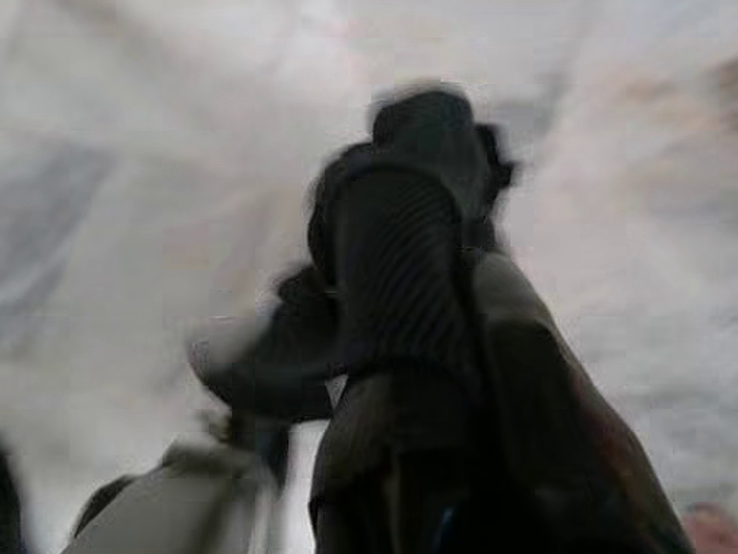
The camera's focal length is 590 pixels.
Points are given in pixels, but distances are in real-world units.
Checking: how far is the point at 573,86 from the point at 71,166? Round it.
22 in
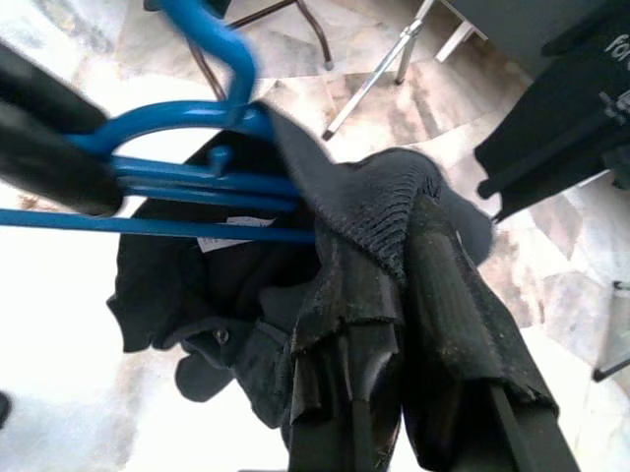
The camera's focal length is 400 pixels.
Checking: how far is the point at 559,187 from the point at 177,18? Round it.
42 in
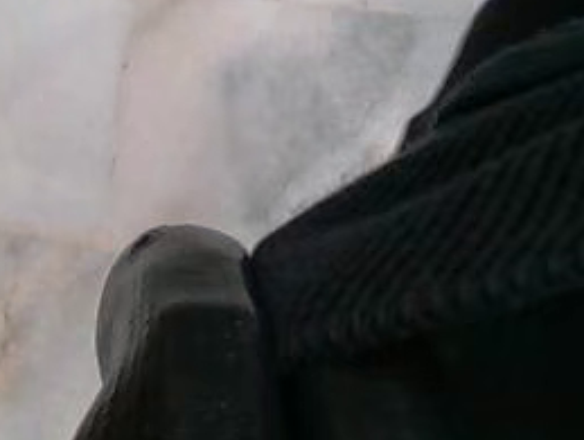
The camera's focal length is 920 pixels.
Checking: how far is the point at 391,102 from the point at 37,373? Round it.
15 in
